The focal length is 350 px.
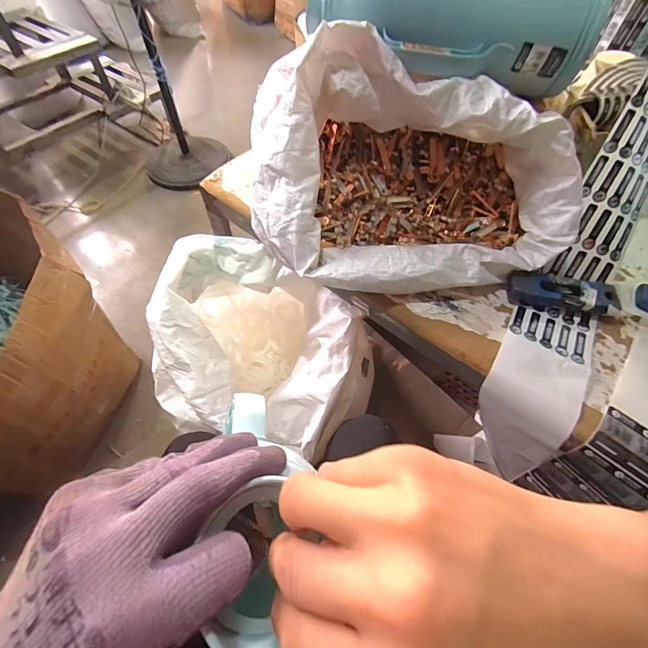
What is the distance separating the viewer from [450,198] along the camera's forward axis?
0.522 meters

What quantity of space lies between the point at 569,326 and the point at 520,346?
0.267ft

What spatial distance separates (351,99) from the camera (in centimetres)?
44.6

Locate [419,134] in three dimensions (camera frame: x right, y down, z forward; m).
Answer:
(0.144, -0.285, 0.526)

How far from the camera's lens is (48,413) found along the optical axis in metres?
0.691

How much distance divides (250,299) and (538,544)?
24.23 inches

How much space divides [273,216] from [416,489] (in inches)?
15.03

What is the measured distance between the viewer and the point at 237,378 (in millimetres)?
643

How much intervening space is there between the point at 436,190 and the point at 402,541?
1.665 ft

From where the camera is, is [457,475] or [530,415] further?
[530,415]

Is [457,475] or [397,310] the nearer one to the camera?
[457,475]

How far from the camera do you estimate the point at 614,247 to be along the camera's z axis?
0.463 meters

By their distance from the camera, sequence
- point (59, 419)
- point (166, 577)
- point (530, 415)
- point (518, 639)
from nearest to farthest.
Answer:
1. point (518, 639)
2. point (166, 577)
3. point (530, 415)
4. point (59, 419)

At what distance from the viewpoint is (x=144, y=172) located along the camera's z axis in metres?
1.722

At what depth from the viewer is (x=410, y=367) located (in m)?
1.032

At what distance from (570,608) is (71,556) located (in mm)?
160

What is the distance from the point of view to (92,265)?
1.414 m

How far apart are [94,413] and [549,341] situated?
37.96 inches

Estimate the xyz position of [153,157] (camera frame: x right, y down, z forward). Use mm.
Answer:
(-865, -842, 1767)

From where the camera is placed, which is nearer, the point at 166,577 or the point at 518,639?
the point at 518,639

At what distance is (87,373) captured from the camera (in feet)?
2.634

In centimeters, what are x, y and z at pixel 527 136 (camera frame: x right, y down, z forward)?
(25.8, -23.9, 44.3)

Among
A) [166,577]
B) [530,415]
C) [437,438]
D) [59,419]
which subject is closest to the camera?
[166,577]
